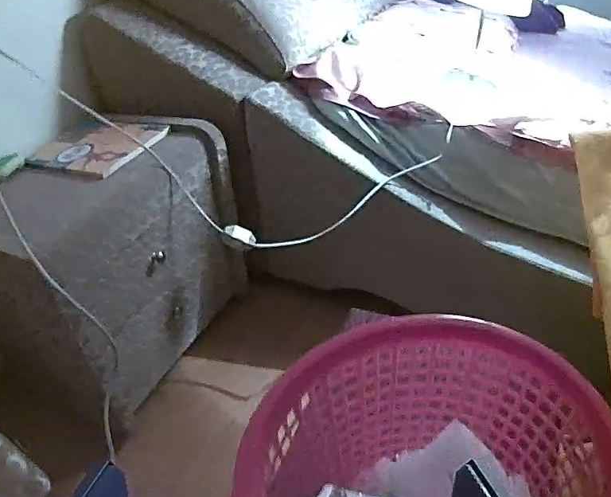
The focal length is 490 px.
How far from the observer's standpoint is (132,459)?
2.625ft

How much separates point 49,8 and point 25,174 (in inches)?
14.60

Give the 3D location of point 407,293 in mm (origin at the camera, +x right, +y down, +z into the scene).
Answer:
(205, 86, 970)

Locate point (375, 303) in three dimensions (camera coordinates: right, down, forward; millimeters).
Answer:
(153, 117, 1068)

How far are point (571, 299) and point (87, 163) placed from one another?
887 millimetres

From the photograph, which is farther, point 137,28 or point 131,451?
point 137,28

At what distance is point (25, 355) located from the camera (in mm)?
810

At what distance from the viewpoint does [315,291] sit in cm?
112.5

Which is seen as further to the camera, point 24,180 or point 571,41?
point 571,41

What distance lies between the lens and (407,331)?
0.939ft

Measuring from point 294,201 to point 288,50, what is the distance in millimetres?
308

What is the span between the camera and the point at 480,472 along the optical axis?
9.7 centimetres

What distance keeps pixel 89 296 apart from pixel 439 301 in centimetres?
63.6

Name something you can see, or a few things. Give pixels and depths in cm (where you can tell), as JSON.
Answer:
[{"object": "white cable", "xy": [107, 425]}, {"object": "pink basket", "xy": [435, 370], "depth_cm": 29.0}]

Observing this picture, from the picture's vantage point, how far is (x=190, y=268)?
91.7cm

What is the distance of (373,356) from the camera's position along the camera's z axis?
0.284 metres

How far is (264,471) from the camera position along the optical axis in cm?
22.7

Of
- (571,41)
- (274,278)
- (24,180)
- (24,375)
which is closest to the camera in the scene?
(24,180)
